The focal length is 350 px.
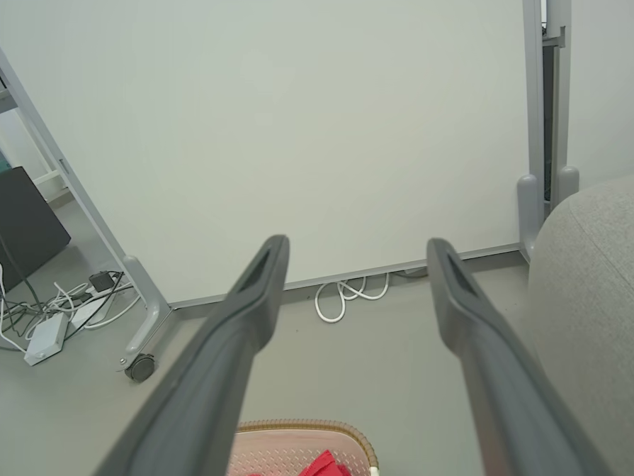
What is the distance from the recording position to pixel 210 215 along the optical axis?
83.6 centimetres

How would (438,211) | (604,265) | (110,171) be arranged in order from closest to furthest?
(604,265) → (438,211) → (110,171)

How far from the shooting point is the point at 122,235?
911 millimetres

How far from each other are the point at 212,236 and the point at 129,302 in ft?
1.989

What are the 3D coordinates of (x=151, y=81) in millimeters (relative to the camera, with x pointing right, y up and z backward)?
(-320, 303, -697)

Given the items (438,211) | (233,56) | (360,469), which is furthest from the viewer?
(438,211)

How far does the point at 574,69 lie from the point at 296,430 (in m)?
0.744

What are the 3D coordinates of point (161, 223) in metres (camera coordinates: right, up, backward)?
(-0.369, 0.036, -0.871)

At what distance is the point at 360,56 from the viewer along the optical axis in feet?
1.988

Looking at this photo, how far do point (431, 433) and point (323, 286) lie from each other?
496 mm

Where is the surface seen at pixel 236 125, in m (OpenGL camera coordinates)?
(-0.160, 0.227, -0.713)

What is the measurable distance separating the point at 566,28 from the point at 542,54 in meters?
0.051

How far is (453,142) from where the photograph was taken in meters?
0.653

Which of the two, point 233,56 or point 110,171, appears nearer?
point 233,56

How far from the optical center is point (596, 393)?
0.277 metres

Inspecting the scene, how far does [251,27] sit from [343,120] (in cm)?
22.6

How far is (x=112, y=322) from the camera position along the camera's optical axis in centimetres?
119.0

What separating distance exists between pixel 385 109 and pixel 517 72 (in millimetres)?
246

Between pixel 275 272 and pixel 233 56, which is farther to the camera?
pixel 233 56

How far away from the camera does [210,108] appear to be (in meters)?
0.704

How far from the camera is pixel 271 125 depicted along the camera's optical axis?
700mm

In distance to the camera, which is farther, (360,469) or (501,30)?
(501,30)

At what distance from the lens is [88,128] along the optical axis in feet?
2.535
